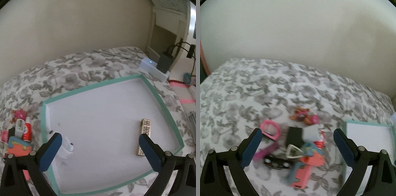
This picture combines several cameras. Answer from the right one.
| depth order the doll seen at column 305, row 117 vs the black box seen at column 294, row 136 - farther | doll |
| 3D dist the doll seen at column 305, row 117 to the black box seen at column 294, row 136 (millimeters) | 64 |
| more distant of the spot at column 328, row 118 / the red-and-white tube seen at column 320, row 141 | spot at column 328, row 118 |
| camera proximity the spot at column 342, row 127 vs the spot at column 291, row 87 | spot at column 342, row 127 |
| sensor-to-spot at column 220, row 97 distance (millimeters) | 308 |
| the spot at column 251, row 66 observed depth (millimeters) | 471 |
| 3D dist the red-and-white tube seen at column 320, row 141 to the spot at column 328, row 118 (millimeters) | 90 |
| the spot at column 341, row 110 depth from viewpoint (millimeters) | 303 |
